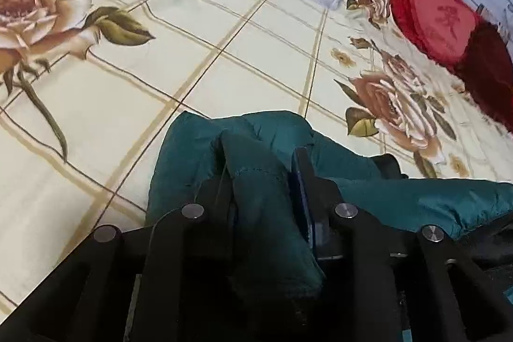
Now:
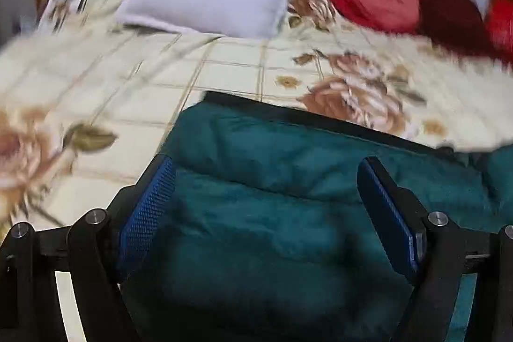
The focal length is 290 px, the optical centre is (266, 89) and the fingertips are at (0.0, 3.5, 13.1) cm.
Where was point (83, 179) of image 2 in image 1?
[96, 70]
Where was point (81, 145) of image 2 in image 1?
[106, 32]
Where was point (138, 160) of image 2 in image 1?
[169, 73]
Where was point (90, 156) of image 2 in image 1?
[113, 47]
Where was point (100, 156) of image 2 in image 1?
[124, 52]
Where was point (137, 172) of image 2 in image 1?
[164, 86]
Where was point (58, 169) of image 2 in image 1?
[69, 50]
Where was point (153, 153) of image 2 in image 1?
[191, 73]
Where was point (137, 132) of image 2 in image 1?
[177, 42]
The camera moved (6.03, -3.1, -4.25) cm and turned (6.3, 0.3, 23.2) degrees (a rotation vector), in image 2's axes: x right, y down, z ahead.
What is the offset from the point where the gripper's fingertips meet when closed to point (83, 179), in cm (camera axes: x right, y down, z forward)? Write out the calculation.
Match in image 1: (96, 70)
Lens distortion: too large to triangulate
Depth by eye ≈ 24.7 cm
Right of the camera ≈ -19.0 cm
Down from the camera ≈ 9.4 cm
From the fingertips = (right, down, depth) - fingertips = (-19.0, 9.4, 24.7) - (0.0, 3.5, 13.1) = (-19.0, 5.9, 11.6) cm
Between the fingers? no
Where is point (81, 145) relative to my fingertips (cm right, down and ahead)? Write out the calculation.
Match in image 1: (106, 32)
Lens distortion: too large to triangulate
Depth by eye ≈ 28.6 cm
Right of the camera ≈ -21.7 cm
Down from the camera ≈ 6.7 cm
From the fingertips = (right, down, depth) - fingertips = (-21.7, 6.7, 28.6) - (0.0, 3.5, 13.1) = (-21.7, 3.2, 15.5) cm
Between the fingers? no
